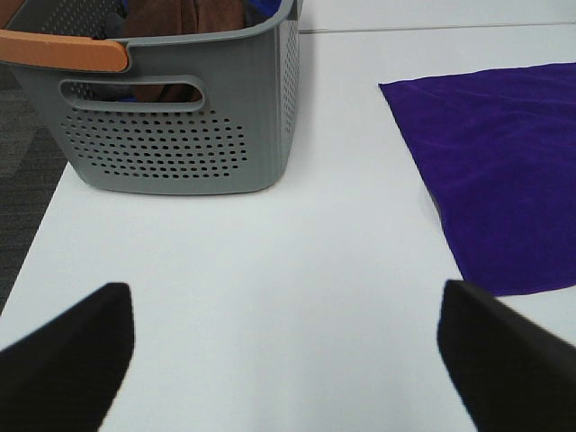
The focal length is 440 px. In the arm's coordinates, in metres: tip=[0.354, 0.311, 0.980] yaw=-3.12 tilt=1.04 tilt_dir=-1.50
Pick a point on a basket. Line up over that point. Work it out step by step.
Basket: pixel (181, 118)
Going straight down, the gripper lands: below the image
Offset right in the image ~ -0.099 m
Offset up in the image ~ 0.244 m
Image right, in the arm's axes = (cos(yaw), sin(yaw)) = (cos(-3.12), sin(-3.12)) = (-1.000, -0.022)
Image up, in the arm's axes = (-sin(yaw), cos(yaw)) = (0.022, -1.000)
Move = offset right * image right + offset up * image up = -0.099 * (-1.000, -0.022) + 0.244 * (0.022, -1.000) = (0.104, -0.242) m
Goal = tip + move = (0.354, 0.311) + (0.104, -0.242) = (0.458, 0.069) m
Length of the move = sqrt(0.104**2 + (-0.242)**2) = 0.263 m
Already lined up (within 0.02 m)? 0.263 >= 0.02, so no
